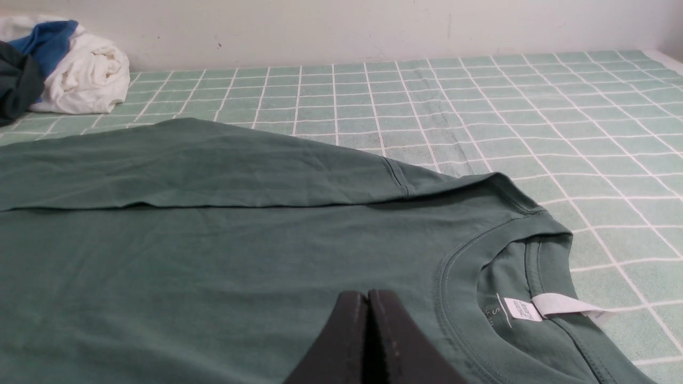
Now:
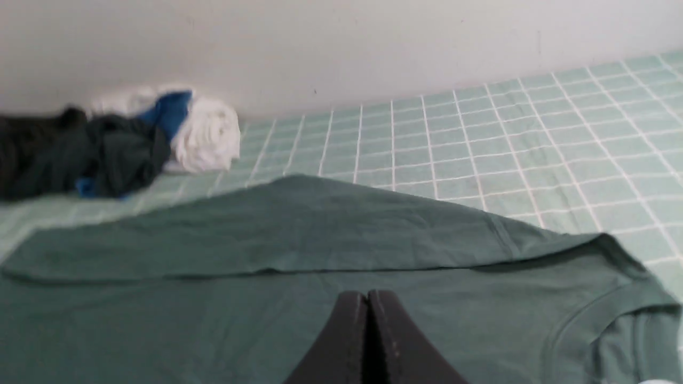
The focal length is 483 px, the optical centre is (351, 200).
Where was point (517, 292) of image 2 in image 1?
[412, 226]
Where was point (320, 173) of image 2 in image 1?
[215, 120]
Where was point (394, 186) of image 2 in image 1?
[293, 136]
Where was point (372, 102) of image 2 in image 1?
[280, 66]
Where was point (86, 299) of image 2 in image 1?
out of view
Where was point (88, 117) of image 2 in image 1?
out of view
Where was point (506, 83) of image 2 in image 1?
[414, 63]
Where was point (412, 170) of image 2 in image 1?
[315, 125]
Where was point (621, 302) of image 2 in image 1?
[513, 231]
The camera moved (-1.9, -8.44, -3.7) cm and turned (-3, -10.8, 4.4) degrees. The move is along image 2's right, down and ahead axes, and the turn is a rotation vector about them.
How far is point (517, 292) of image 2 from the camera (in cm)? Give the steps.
Match in image 1: (412, 226)
Lens distortion: small
Corrected for the turn = (412, 226) rotated by (3, 10.8, -4.4) degrees = (509, 193)
Disparity in y = 193 - 292 = -99 px
Pixels from centre = 193 - 200 = -7 px
Depth = (focal length * move down - pixels from centre * move ahead) / disparity = (483 * (-8.44) - (-7) * (-3.7)) / (-99) = (-4076.52 - 25.9) / (-99) = -4102.42 / (-99) = 41.4 cm
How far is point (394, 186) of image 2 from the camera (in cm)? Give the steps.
Match in image 1: (293, 136)
Lens distortion: small
Corrected for the turn = (293, 136) rotated by (3, 10.8, -4.4) degrees = (378, 112)
Disparity in y = 112 - 186 = -74 px
Pixels from centre = 112 - 200 = -88 px
Depth = (focal length * move down - pixels from centre * move ahead) / disparity = (483 * (-8.44) - (-88) * (-3.7)) / (-74) = (-4076.52 - 325.6) / (-74) = -4402.12 / (-74) = 59.5 cm
